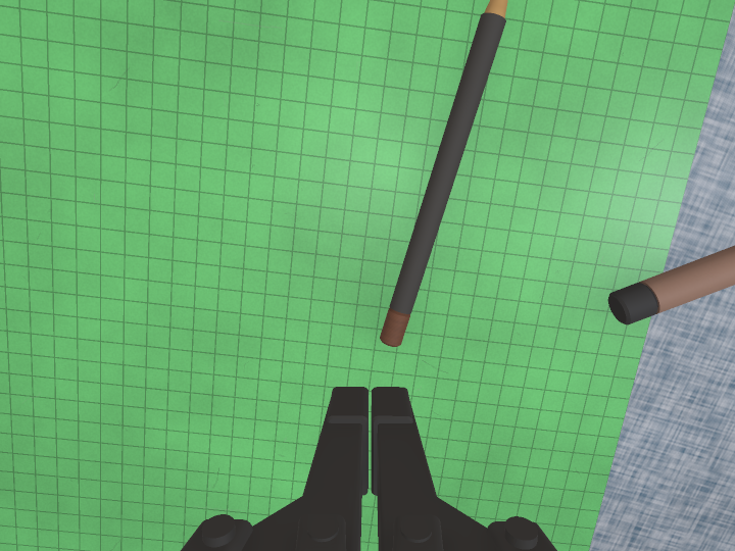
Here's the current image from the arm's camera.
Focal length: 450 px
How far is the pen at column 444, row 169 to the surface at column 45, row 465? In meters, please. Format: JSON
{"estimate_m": 0.199}
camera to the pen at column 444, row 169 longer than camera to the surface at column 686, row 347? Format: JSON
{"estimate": false}
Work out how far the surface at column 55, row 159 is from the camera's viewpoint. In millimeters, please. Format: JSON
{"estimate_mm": 161}
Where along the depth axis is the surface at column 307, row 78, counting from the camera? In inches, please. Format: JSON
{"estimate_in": 6.2}
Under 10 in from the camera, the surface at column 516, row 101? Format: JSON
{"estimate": true}
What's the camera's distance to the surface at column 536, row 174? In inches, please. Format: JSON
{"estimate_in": 6.5}
